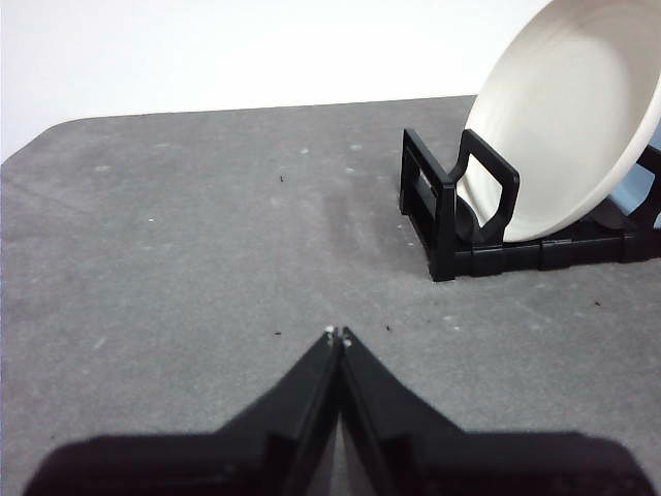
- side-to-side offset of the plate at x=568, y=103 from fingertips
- right: 17.5cm
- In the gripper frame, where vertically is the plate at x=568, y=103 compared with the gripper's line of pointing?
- up: 4.9cm
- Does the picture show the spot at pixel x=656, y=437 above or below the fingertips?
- below
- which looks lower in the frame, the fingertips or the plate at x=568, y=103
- the fingertips
